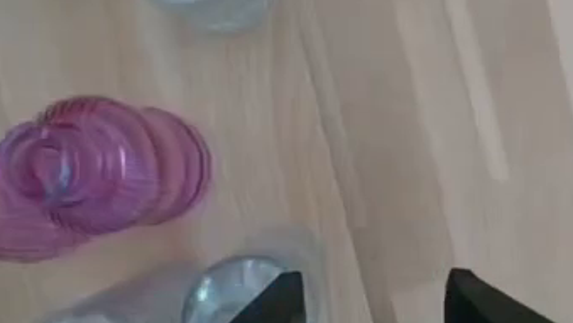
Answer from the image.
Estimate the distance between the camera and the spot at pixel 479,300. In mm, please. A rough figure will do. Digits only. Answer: 86
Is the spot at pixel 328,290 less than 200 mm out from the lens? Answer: Nope.
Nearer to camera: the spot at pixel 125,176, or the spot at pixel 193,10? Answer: spot at pixel 125,176
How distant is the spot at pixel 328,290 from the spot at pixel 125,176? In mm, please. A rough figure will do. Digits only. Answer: 142
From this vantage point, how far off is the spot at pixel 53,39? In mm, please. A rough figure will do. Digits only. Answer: 338
